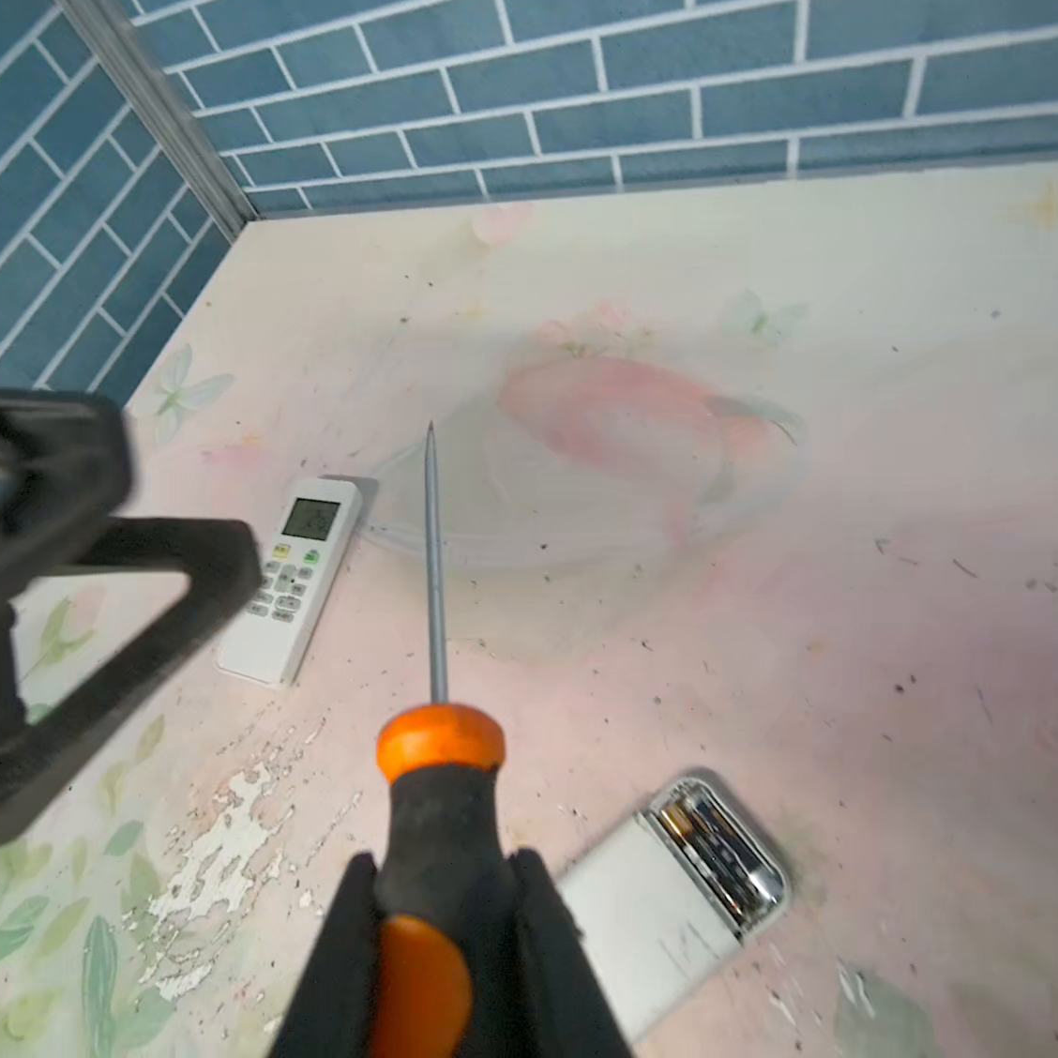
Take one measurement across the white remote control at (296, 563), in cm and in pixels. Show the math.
Physical size ≈ 12.8 cm
Opposite edges: (250, 678), (330, 480)
Size in pixels = √((330 - 250)² + (678 - 480)²) = 214 px
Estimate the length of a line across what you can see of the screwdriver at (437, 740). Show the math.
Physical size ≈ 1.8 cm
Opposite edges: (378, 740), (503, 742)
Size in pixels = √((503 - 378)² + (742 - 740)²) = 125 px
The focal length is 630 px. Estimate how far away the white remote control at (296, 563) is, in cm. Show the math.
Depth = focal length · physical size / size in pixels = 630 · 12.8 / 214 = 37.7 cm
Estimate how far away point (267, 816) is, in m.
0.34
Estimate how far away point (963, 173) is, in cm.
37.5
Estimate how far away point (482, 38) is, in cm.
46.6
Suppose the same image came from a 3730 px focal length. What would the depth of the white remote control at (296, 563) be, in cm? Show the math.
Depth = focal length · physical size / size in pixels = 3730 · 12.8 / 214 = 223.1 cm
